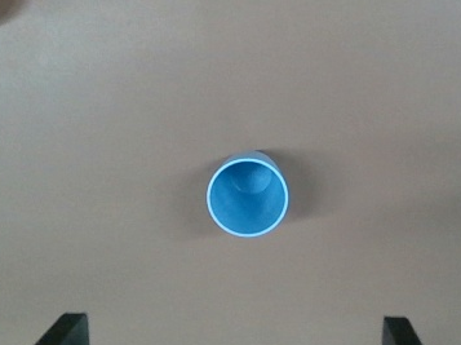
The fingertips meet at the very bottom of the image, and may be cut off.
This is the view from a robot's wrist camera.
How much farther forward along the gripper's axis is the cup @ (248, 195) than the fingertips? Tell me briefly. 0.414 m in the pointing direction.
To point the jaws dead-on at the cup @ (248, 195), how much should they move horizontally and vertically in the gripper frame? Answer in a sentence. It's 0.014 m left and 0.045 m down.
